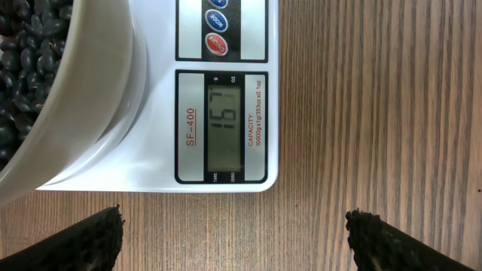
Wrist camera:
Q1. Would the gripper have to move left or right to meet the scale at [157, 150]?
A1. Left

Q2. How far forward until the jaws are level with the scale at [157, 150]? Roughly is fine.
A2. 6 centimeters

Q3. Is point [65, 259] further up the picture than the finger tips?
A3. No

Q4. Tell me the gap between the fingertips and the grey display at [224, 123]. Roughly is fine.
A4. 7 centimeters

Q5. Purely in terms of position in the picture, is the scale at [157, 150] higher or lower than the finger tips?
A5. Higher

